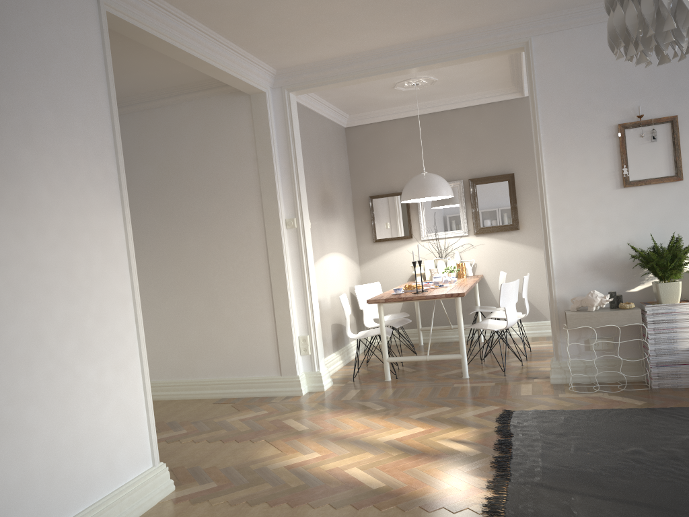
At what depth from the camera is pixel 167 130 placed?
5397mm

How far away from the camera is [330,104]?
643 centimetres

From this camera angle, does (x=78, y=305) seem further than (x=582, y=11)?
No

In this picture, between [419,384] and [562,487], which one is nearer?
[562,487]

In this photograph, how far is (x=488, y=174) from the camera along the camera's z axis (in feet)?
22.2

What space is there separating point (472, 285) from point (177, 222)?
9.11 feet

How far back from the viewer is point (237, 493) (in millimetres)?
3139

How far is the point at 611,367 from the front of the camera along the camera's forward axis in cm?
450

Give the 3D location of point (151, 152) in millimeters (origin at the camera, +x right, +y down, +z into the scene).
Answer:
(-1763, -1056, 5458)

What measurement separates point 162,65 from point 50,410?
3.02 m

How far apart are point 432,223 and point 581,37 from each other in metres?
2.90

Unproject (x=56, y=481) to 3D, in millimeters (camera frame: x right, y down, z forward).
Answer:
(-1238, 920, 2568)

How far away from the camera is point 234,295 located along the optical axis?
17.4 ft

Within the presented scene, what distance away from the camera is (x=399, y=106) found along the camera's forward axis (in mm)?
6915

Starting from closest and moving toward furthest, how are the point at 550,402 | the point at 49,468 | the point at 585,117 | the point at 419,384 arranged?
the point at 49,468, the point at 550,402, the point at 585,117, the point at 419,384

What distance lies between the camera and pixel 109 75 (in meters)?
3.12

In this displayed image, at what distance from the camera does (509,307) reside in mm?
5138

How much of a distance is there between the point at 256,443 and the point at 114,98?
90.4 inches

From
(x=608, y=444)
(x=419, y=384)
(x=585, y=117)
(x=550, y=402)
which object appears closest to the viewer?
(x=608, y=444)

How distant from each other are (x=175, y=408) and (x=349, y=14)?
3.48m

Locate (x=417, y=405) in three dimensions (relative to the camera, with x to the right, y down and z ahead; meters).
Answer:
(0.54, 1.02, 4.43)

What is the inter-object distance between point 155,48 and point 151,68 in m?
0.97

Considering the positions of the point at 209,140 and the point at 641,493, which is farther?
the point at 209,140
